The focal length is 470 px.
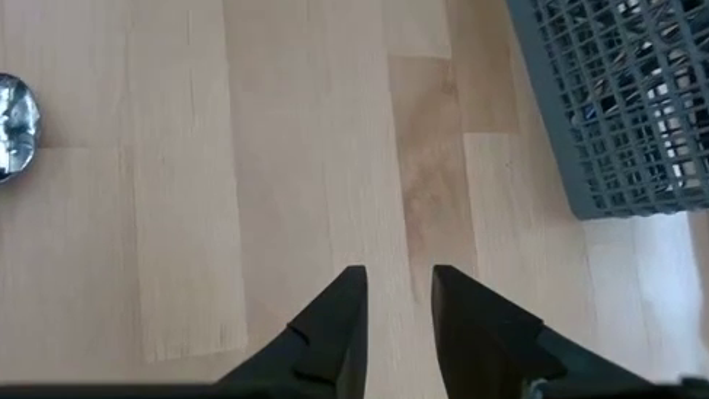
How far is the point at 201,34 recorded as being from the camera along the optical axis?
0.244 meters

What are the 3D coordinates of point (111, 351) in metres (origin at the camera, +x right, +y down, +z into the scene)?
(-0.105, 0.066, 0.204)

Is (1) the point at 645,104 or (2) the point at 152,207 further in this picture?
(1) the point at 645,104

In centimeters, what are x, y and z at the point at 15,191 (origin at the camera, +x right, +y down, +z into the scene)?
(-14.3, -0.3, 20.0)

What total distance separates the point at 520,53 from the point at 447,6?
0.205 feet

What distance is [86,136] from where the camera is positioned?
215 millimetres

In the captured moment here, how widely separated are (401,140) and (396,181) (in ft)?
0.082

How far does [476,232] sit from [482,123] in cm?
7.1

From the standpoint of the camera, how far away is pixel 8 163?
0.648 ft

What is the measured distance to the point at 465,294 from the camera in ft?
0.290

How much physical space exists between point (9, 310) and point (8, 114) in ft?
0.269

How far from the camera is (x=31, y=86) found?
21.0 cm

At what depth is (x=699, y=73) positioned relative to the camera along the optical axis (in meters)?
0.241

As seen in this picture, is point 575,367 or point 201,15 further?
point 201,15

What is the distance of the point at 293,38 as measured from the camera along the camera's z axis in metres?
0.263

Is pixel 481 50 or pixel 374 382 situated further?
pixel 481 50

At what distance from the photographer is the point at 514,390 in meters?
0.065
